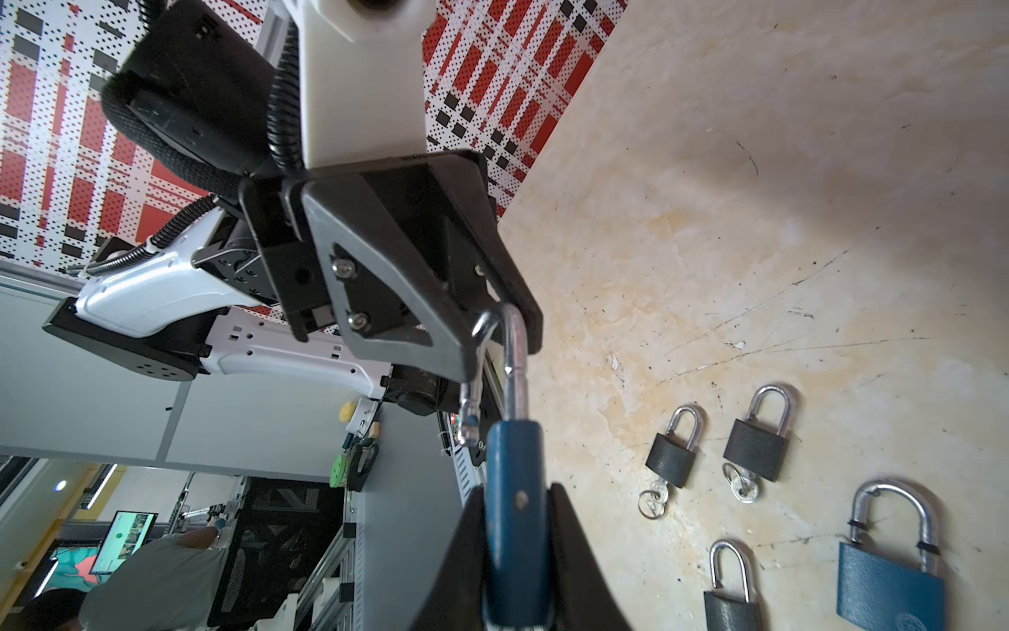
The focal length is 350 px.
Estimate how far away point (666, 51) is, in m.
0.462
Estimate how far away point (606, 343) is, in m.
0.387
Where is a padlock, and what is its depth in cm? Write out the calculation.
Location: (670, 458)
Edge pixels: (663, 478), (691, 405)
Apparent span = sqrt((691 - 663)^2 + (478 - 405)^2) = 78 px
True span ≈ 6.0 cm
Depth = focal length * true span / apparent span = 350 * 6.0 / 78 = 26.9 cm
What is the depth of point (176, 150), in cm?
17.5
